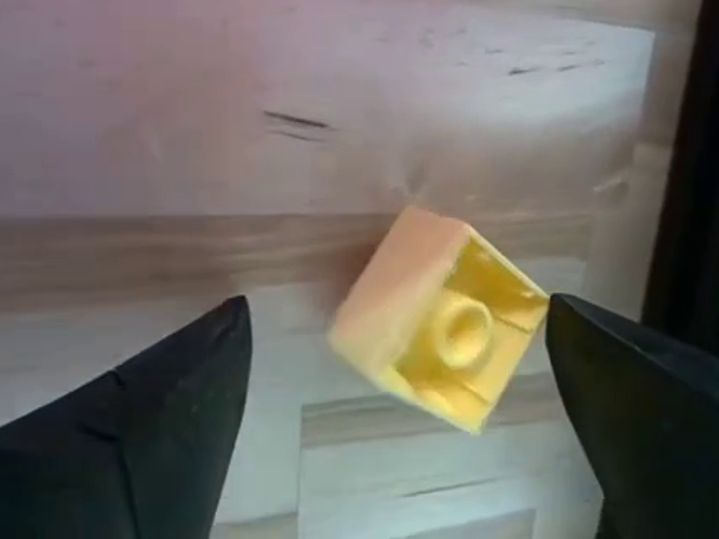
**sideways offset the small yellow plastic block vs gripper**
0.004m right

